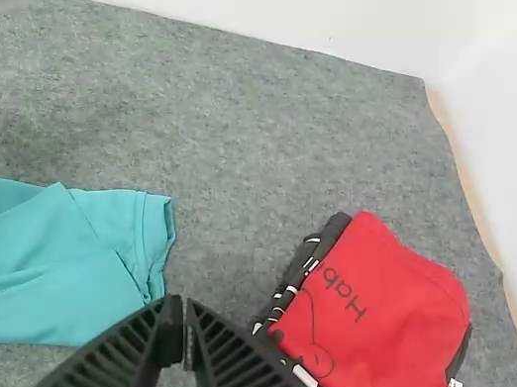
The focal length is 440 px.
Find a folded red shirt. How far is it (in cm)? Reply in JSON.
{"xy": [372, 326], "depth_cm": 36.3}
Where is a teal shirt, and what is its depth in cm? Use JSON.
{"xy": [35, 255], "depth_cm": 33.0}
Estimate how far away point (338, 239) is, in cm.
39.5
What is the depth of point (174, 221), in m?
0.396
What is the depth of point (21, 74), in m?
0.411
